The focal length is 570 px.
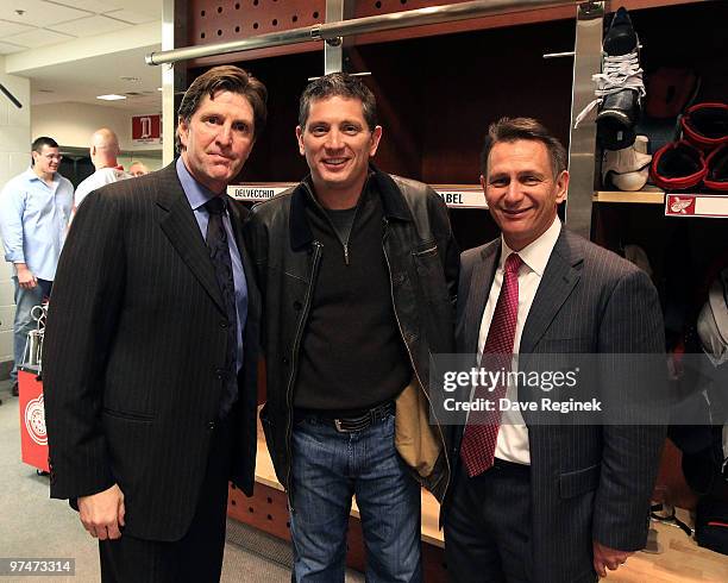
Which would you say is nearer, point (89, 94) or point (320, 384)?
point (320, 384)

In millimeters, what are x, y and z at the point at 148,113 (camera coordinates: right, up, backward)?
(-4077, 3358, -10773)

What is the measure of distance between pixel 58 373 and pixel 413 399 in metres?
0.88

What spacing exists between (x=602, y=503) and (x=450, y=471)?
15.0 inches

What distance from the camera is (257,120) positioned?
1540 mm

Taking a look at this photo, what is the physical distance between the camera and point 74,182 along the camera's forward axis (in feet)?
28.5

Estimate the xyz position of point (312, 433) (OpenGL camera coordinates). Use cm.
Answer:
(-14, -39, -156)

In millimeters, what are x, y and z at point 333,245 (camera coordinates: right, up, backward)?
(-81, 123, -1531)

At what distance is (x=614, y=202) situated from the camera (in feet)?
5.94

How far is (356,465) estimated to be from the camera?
60.9 inches

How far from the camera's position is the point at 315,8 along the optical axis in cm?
224

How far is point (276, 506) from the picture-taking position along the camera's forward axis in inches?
97.6

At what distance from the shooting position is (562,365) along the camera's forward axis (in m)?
1.32

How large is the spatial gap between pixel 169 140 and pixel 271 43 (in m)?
0.78

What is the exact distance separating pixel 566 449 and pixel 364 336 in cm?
56

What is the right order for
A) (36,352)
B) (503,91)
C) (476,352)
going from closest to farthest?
(476,352)
(503,91)
(36,352)

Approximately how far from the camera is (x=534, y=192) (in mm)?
1306

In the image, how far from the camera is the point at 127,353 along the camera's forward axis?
4.39 ft

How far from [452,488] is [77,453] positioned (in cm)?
92

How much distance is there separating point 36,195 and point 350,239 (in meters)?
4.53

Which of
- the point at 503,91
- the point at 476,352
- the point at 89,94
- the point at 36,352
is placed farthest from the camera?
the point at 89,94

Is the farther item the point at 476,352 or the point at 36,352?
the point at 36,352

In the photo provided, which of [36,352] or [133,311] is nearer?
[133,311]
